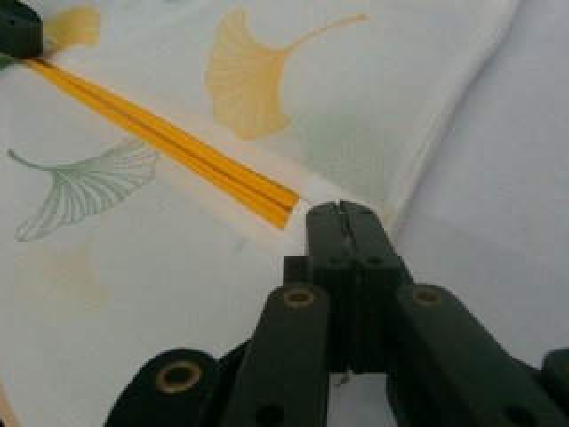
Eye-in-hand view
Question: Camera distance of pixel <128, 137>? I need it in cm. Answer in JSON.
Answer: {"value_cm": 15.8}

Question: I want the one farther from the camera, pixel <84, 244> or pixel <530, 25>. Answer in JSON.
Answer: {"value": "pixel <84, 244>"}

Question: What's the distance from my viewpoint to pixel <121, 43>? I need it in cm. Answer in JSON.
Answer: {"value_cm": 19.1}

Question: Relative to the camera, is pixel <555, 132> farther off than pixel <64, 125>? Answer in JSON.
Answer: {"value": false}

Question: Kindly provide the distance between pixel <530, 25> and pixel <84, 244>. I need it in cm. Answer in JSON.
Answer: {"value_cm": 16.4}

